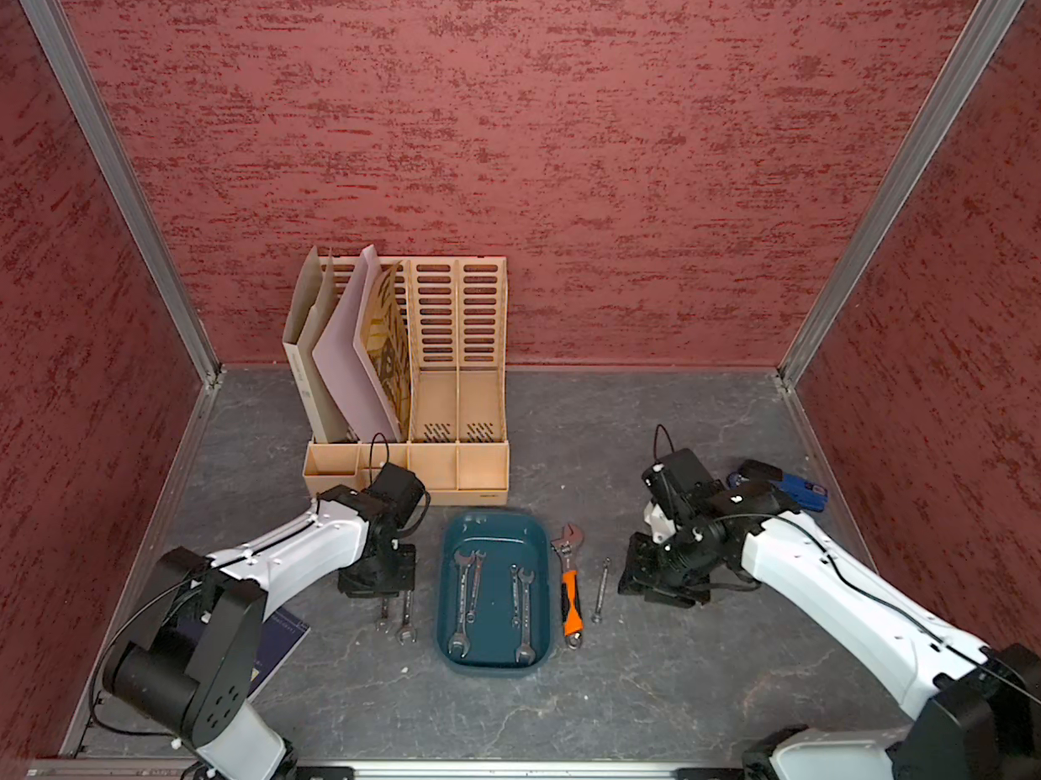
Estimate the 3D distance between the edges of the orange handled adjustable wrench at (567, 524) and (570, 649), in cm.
19.3
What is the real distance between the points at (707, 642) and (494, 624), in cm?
31.3
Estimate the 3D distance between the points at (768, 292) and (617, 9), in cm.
57.8
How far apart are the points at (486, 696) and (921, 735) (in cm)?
52.7
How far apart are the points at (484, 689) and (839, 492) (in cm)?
74.6
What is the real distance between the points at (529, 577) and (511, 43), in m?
0.752
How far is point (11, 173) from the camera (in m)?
0.737
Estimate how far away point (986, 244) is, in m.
0.802
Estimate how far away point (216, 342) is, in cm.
122.1
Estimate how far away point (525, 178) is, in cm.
94.8
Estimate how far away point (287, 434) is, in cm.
112.6
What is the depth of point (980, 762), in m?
0.407
